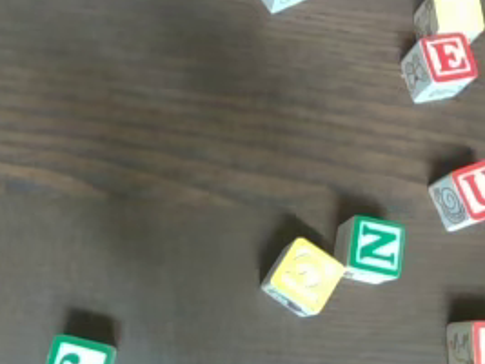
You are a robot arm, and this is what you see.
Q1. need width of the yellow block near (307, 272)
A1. 3.2 centimetres

